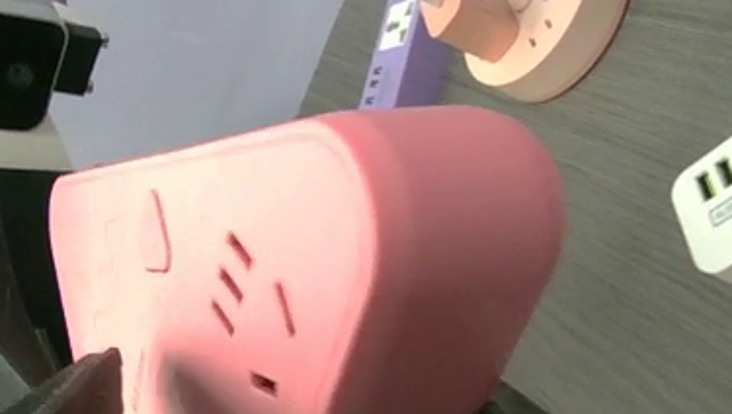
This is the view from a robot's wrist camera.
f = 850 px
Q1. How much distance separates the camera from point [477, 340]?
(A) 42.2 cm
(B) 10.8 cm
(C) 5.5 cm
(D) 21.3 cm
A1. B

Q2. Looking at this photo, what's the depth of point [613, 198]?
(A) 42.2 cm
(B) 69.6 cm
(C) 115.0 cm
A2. A

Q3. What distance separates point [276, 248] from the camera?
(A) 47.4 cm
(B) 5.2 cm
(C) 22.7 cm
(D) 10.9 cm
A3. D

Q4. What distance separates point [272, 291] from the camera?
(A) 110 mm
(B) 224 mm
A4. A

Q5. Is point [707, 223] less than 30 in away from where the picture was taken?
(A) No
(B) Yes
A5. B

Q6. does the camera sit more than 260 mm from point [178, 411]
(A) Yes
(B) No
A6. B

